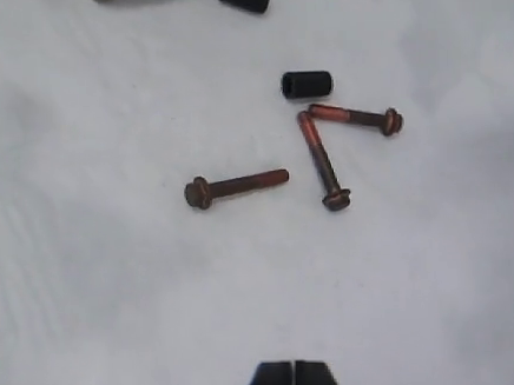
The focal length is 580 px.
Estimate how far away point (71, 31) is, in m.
0.352
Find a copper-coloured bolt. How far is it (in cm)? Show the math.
Location: (389, 123)
Edges: (312, 117), (403, 123)
Span in pixels = sqrt((403 - 312)^2 + (123 - 117)^2) = 91 px
Real span ≈ 6.9 cm
Depth = focal length * real span / span in pixels = 580 * 6.9 / 91 = 44.0 cm
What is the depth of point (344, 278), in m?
0.386
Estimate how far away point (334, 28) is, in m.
0.445
